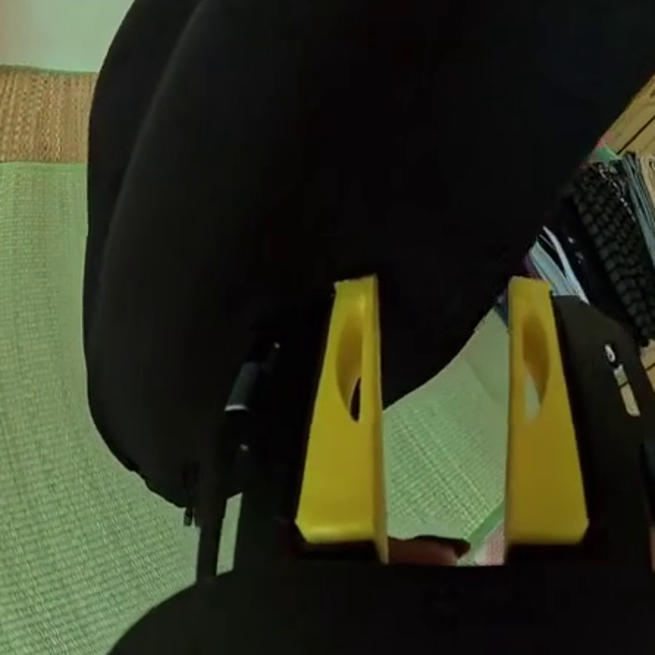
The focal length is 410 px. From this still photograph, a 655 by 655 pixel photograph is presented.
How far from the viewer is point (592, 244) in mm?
714

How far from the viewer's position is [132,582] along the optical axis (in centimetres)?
32.4

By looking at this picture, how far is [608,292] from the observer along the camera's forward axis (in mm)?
710

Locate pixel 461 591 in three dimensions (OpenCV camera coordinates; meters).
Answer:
(0.016, 0.037, 0.049)

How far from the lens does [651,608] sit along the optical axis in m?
0.038

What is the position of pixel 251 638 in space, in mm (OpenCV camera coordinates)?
(-13, 43, 50)

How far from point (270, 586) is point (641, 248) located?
87.9 centimetres

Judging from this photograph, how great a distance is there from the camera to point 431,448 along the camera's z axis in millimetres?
554

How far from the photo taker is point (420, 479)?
515 mm

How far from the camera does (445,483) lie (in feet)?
1.722

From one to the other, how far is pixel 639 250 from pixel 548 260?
203 mm

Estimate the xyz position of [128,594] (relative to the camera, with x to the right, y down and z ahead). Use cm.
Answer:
(-19.1, 23.2, 31.5)

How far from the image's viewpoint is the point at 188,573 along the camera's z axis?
13.80 inches

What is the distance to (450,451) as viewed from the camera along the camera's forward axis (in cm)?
56.4
